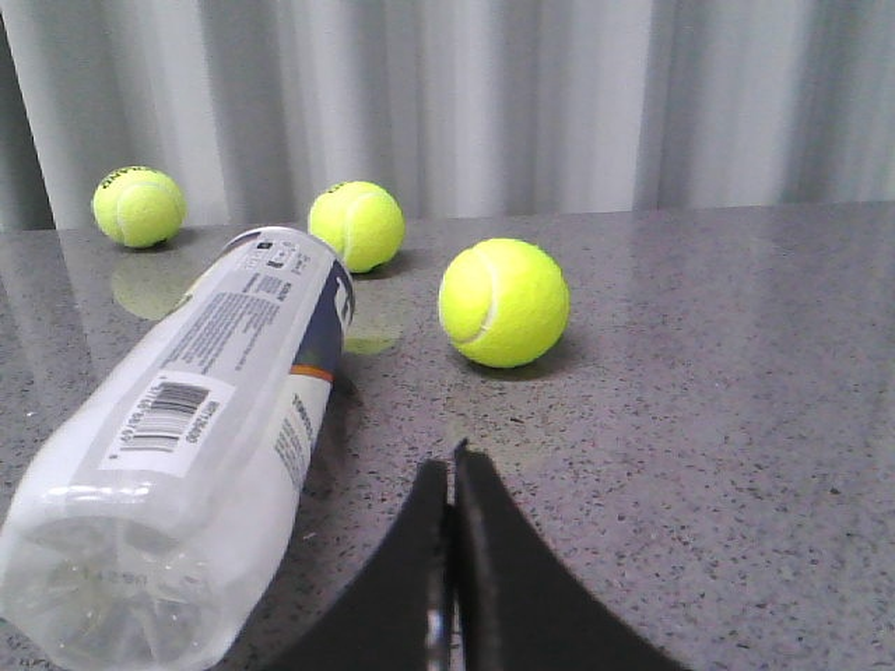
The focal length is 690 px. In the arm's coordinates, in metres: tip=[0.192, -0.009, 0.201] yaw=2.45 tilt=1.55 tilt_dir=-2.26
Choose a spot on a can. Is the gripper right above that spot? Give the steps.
Can: pixel (197, 435)
Going straight down, the gripper lands: below the image
Offset right in the image ≈ -0.070 m
Offset up in the image ≈ 0.066 m
Image right, in the arm's axes = (cos(yaw), sin(yaw)) = (cos(2.45), sin(2.45)) = (-0.770, 0.638)
Image up, in the arm's axes = (-sin(yaw), cos(yaw)) = (-0.638, -0.770)
Move = offset right × image right + offset up × image up = -0.070 × (-0.770, 0.638) + 0.066 × (-0.638, -0.770) = (0.012, -0.095) m
Target = tip + move = (0.192, -0.009) + (0.012, -0.095) = (0.204, -0.104) m
Length of the move = √(0.012² + (-0.095)²) = 0.096 m
Lined up (within 0.02 m)? 0.096 ≥ 0.02, so no
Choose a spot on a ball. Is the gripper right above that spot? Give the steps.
Ball: pixel (504, 302)
Going straight down, the gripper lands: below the image
Offset right in the image ≈ 0.023 m
Offset up in the image ≈ 0.212 m
Image right, in the arm's axes = (cos(yaw), sin(yaw)) = (cos(2.45), sin(2.45)) = (-0.770, 0.638)
Image up, in the arm's axes = (-sin(yaw), cos(yaw)) = (-0.638, -0.770)
Move = offset right × image right + offset up × image up = 0.023 × (-0.770, 0.638) + 0.212 × (-0.638, -0.770) = (-0.153, -0.149) m
Target = tip + move = (0.192, -0.009) + (-0.153, -0.149) = (0.039, -0.158) m
Length of the move = √((-0.153)² + (-0.149)²) = 0.214 m
Lined up (within 0.02 m)? 0.214 ≥ 0.02, so no
